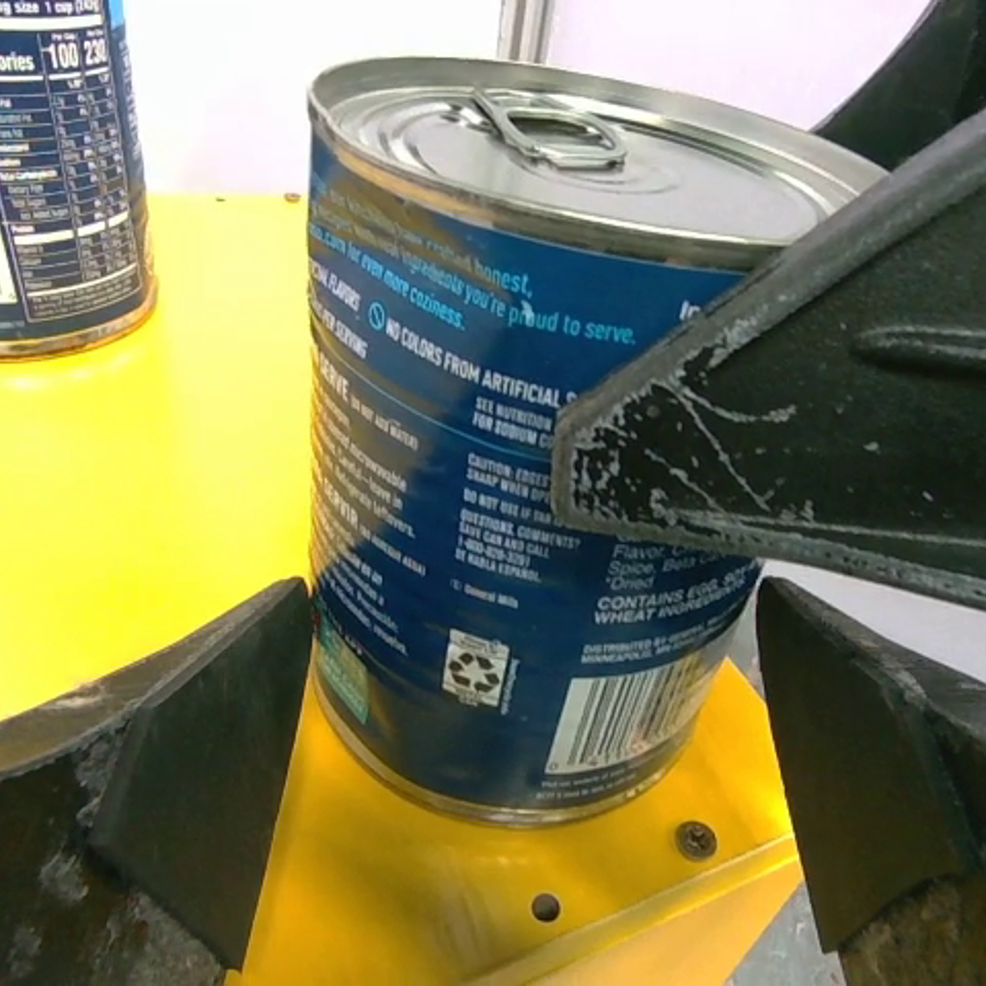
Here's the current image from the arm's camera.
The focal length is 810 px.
Name the side of the blue Progresso soup can at (518,220) where the blue-labelled can at (11,185) is, right or left.
left
In a horizontally flipped copy of this photo, which side of the blue-labelled can at (11,185) would the blue Progresso soup can at (518,220) be on: left or right?
left
Moving at the same steady speed straight from the camera, which could the gripper reach first, the blue Progresso soup can at (518,220) or the blue-labelled can at (11,185)?
the blue Progresso soup can
